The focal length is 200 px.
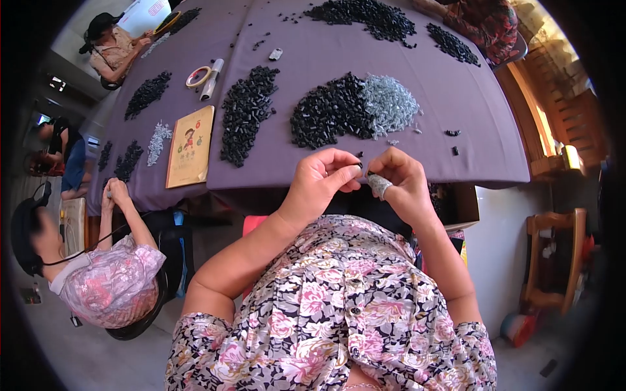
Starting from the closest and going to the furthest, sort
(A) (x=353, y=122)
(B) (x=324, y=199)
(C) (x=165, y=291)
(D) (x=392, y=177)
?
(B) (x=324, y=199) → (D) (x=392, y=177) → (A) (x=353, y=122) → (C) (x=165, y=291)

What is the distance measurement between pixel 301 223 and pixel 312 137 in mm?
198

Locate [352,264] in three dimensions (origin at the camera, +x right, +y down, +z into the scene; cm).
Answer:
(5.7, 7.8, 25.9)

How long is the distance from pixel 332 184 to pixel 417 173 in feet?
0.381

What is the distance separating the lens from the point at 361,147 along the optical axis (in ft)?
1.233

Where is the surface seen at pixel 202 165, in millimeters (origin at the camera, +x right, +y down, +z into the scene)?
(-259, -98, 423)

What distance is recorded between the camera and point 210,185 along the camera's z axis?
402 mm

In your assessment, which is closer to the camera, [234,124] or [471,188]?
[234,124]

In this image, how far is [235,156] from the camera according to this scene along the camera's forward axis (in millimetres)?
396

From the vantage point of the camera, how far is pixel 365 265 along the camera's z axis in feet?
0.835

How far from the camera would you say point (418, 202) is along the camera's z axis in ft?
0.776

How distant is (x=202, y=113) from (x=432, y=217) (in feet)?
1.880

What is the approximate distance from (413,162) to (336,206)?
30.6cm

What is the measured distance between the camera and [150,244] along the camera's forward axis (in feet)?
1.388

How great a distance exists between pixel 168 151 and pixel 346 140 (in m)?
0.489

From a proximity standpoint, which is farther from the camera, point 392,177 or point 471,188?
point 471,188

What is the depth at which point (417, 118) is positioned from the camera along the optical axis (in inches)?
14.76

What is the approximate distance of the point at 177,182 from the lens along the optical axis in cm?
43.0

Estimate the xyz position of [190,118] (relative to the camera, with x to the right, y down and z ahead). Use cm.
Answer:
(-33.9, -24.8, 44.8)

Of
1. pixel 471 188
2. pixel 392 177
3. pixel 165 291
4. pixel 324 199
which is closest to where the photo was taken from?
pixel 324 199

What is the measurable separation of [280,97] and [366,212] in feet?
1.182

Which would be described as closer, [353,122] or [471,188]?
[353,122]

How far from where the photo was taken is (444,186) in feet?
2.834
